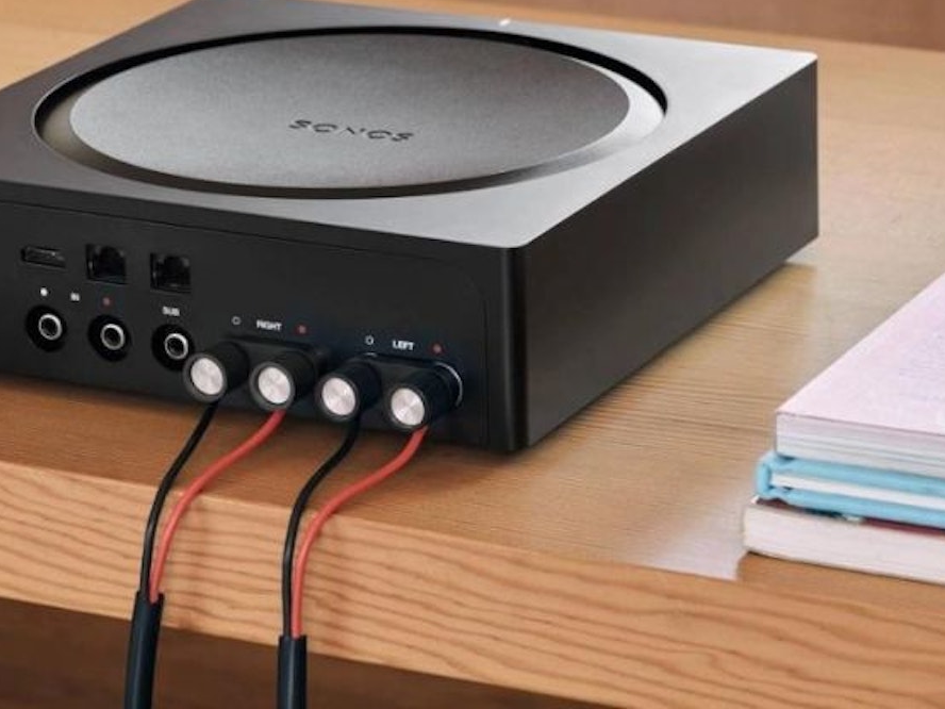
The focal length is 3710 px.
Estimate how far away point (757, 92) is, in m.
1.165
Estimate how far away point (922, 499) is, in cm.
96.4
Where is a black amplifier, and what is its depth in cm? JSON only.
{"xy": [347, 209], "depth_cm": 104.9}
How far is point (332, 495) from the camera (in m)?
1.021
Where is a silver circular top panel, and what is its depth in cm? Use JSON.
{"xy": [352, 113], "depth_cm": 115.6}
